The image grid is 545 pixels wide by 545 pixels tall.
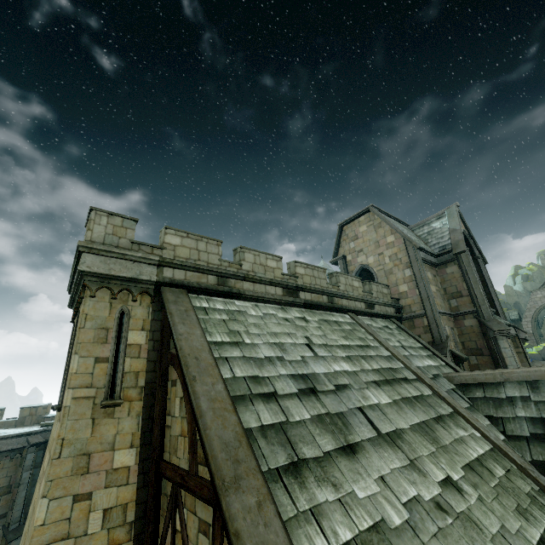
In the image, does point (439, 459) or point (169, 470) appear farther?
point (439, 459)

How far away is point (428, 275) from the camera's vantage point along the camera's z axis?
1778 cm

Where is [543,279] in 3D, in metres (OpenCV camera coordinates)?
(54.59, 1.46, 54.84)

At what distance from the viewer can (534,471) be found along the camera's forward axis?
827cm

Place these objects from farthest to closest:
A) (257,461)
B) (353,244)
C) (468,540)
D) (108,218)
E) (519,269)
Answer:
1. (519,269)
2. (353,244)
3. (108,218)
4. (468,540)
5. (257,461)

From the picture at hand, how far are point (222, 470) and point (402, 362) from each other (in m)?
9.56

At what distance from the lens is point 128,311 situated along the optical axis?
7938 millimetres

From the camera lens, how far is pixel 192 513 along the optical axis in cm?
521

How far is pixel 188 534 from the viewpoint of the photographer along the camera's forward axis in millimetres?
5172

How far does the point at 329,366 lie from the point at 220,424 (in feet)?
15.4

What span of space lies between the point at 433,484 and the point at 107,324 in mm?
9041

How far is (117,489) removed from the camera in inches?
252

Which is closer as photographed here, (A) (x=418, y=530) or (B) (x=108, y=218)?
(A) (x=418, y=530)

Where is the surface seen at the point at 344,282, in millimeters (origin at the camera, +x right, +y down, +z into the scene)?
(3899, 531, 14766)

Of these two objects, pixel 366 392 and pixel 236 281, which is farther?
pixel 236 281

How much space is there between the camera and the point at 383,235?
1966cm

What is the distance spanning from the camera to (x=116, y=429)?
22.5 ft

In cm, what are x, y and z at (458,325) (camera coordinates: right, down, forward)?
(1192, 341, 1745)

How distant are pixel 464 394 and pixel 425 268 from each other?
858 centimetres

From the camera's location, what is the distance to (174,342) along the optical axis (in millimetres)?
7277

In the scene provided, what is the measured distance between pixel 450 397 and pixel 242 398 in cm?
884

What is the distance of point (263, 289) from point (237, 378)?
16.0 ft

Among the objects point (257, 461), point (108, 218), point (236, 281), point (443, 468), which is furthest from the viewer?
point (236, 281)
